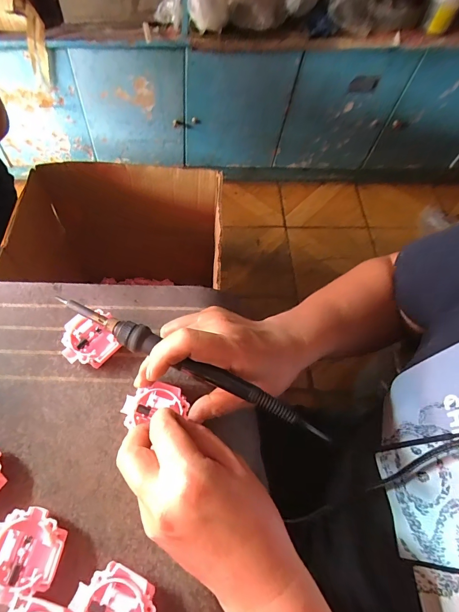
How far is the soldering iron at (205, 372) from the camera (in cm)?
26.1
